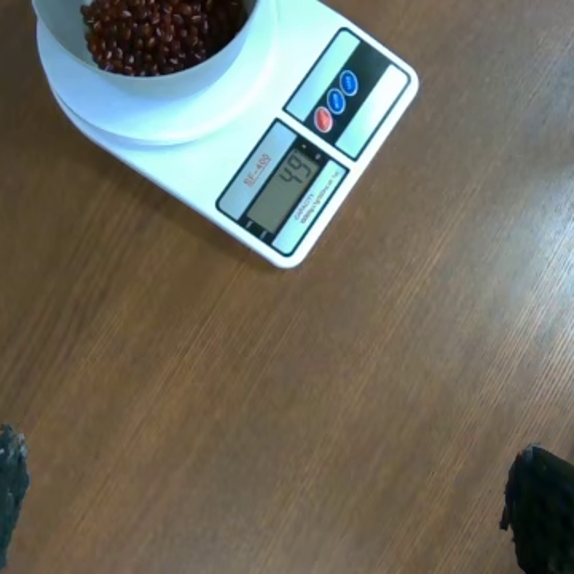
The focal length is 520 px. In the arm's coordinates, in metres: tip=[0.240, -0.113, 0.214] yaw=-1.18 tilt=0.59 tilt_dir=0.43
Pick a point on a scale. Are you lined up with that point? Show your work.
Scale: at (259, 145)
Going straight down, the gripper lands at: (283, 392)
Gap right in the picture ≈ -0.016 m
Gap up in the picture ≈ 0.148 m
Picture right, in the arm's axes = (cos(yaw), sin(yaw)) = (cos(-1.18), sin(-1.18)) = (0.381, -0.925)
Picture up, in the arm's axes = (-sin(yaw), cos(yaw)) = (0.925, 0.381)
Move = gap right * picture right + gap up * picture up = -0.016 * (0.381, -0.925) + 0.148 * (0.925, 0.381) = (0.131, 0.071) m
Goal = tip + move = (0.240, -0.113) + (0.131, 0.071) = (0.371, -0.042) m
Length of the move = sqrt(0.131^2 + 0.071^2) = 0.149 m
Lined up (within 0.02 m)? 0.149 >= 0.02, so no
